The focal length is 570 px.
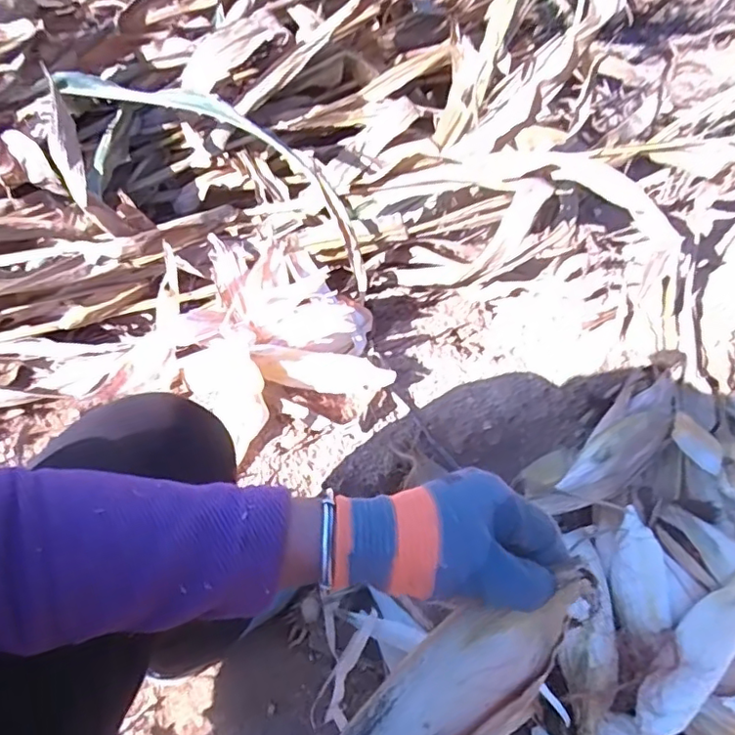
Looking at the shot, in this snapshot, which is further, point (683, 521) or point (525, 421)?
point (525, 421)

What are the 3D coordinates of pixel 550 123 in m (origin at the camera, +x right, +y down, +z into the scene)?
(0.395, -0.529, 1.256)

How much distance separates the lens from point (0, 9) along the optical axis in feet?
3.300

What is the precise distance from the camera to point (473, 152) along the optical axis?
1013 millimetres

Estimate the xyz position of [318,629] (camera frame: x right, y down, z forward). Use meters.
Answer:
(-0.062, 0.323, 0.707)

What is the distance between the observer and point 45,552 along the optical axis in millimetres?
281

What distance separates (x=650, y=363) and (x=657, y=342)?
0.036 m

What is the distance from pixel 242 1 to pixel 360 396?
104.9 cm

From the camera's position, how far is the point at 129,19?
45.62 inches

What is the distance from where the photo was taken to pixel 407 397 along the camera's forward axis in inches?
32.98

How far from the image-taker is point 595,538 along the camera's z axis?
73.3cm

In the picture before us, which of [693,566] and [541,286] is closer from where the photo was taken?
[693,566]

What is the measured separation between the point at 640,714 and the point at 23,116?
4.275 feet

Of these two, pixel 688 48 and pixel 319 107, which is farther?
pixel 688 48

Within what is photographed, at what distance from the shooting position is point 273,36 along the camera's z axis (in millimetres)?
1171

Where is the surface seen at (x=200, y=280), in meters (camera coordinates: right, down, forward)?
(-0.316, -0.166, 1.071)

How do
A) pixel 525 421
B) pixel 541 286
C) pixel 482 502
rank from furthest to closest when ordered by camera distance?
pixel 541 286 → pixel 525 421 → pixel 482 502

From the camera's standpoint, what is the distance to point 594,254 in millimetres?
1016

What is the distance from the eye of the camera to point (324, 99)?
4.228 ft

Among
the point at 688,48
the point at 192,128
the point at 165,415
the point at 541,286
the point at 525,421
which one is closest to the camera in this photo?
the point at 165,415

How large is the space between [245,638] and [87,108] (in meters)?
1.020

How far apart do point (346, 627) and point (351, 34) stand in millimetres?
1213

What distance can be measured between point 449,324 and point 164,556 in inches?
29.10
